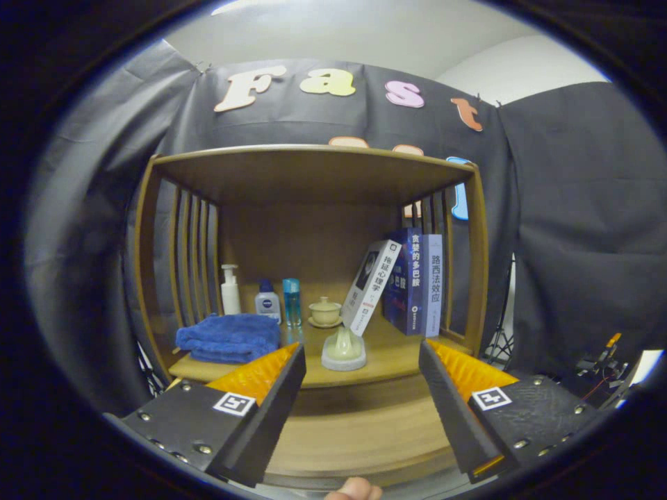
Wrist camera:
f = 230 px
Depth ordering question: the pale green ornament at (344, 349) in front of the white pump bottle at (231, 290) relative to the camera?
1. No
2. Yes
2
